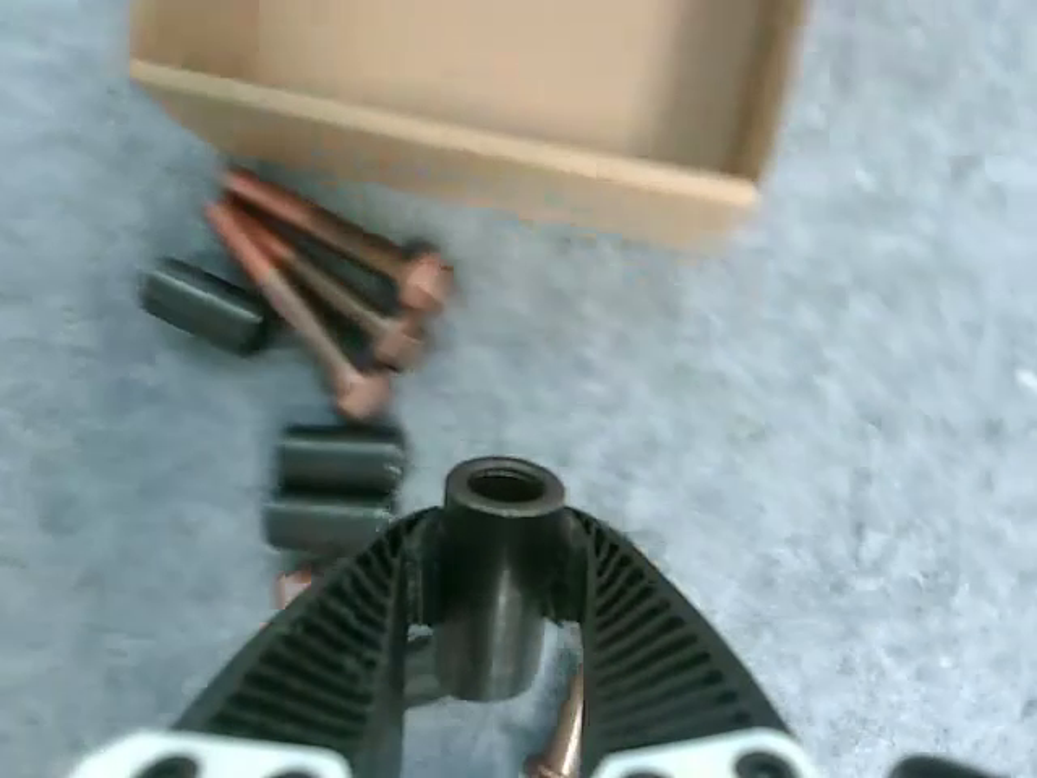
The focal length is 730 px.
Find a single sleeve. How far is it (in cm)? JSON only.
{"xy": [203, 305], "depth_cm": 20.6}
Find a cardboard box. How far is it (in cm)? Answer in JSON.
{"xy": [485, 153], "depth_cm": 16.8}
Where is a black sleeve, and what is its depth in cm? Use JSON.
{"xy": [498, 603], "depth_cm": 11.6}
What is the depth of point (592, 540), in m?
0.12
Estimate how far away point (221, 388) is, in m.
0.22
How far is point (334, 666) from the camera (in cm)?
8.8
